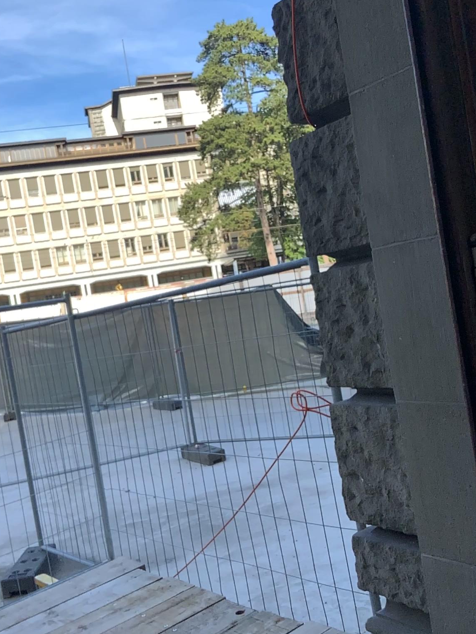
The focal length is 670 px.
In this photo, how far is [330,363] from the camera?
2.52 meters

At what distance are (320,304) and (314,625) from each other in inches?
69.6

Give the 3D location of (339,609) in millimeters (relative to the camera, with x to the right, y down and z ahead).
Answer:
(584, 1684, 3861)

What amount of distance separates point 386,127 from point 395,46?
235 mm

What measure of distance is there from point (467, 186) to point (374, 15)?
71cm

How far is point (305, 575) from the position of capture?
14.4 ft

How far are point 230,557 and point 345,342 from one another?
302 cm

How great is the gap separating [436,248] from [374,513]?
3.34 feet

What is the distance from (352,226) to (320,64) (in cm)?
57

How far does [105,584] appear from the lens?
3.93 m

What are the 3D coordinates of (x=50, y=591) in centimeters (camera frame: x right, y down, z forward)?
(-113, 164, 401)

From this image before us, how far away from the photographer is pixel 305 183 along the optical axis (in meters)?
2.54

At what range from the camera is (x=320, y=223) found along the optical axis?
97.6 inches

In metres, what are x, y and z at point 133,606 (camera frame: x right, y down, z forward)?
(-0.56, 1.56, 3.61)

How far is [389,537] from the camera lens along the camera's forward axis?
2.40 meters

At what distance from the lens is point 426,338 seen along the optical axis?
2.07 meters

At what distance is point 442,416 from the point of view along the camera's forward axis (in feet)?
6.71

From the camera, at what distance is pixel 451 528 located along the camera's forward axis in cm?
204
